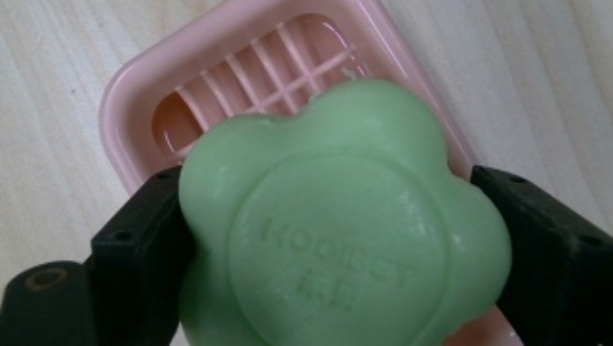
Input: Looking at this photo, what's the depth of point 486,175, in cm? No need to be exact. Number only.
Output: 9
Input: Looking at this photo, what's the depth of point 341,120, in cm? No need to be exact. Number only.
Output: 7
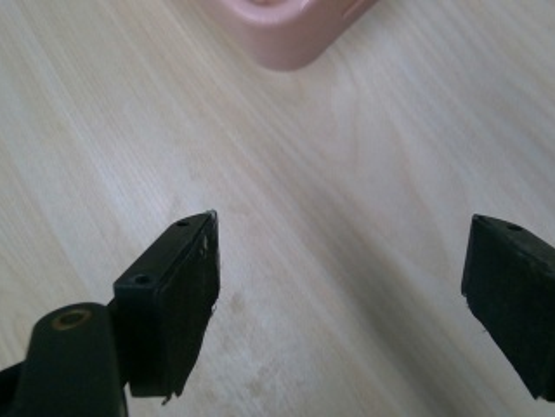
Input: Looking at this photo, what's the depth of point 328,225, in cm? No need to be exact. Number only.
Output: 16
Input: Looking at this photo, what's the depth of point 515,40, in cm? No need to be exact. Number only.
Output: 15
